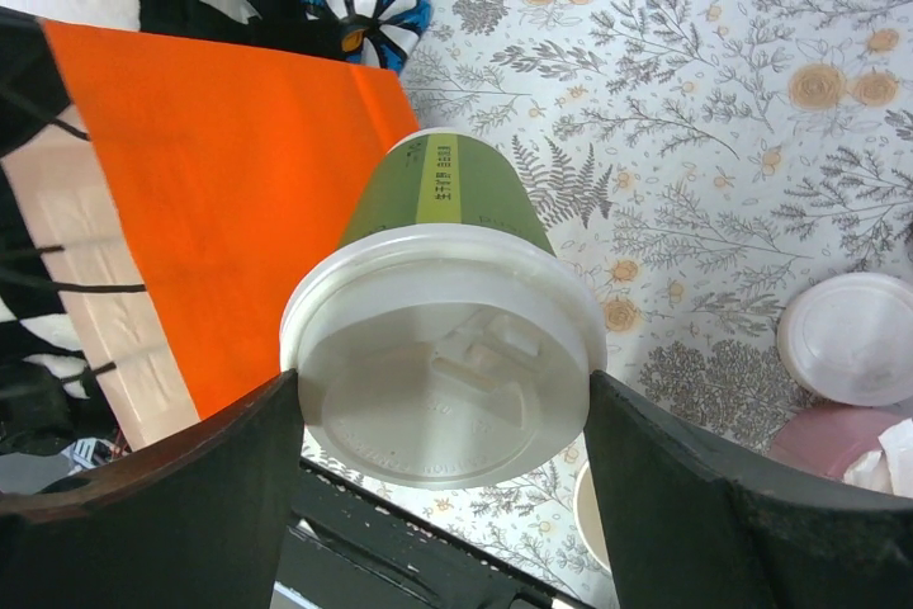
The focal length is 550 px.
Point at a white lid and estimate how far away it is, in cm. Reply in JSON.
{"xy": [861, 329], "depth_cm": 38.5}
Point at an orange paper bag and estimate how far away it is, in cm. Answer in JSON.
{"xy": [174, 117], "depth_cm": 29.3}
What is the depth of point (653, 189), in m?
0.477
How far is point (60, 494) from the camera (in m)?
0.067
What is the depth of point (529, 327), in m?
0.124
